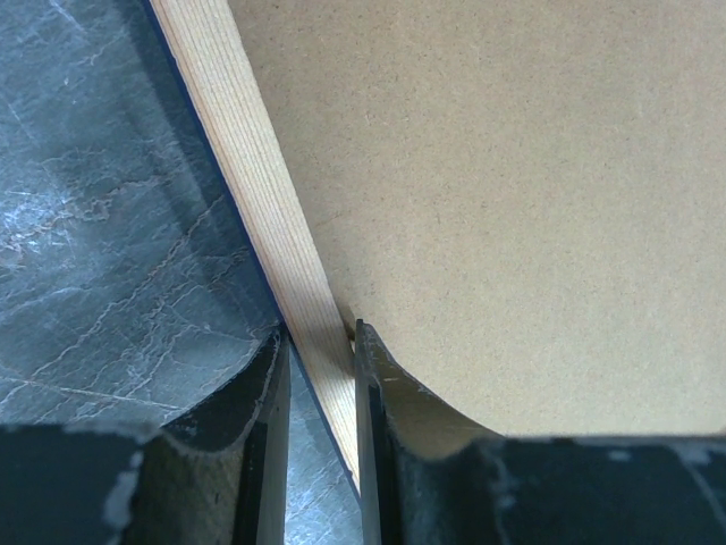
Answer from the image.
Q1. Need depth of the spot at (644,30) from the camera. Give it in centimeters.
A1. About 17.4 cm

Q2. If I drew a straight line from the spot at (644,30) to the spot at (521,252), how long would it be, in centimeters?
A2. About 8.6 cm

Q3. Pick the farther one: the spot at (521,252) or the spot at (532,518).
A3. The spot at (521,252)

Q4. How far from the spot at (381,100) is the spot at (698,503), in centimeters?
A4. About 12.8 cm

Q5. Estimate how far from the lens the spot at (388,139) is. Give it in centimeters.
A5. About 14.7 cm

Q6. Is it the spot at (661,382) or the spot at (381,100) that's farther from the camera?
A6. The spot at (661,382)

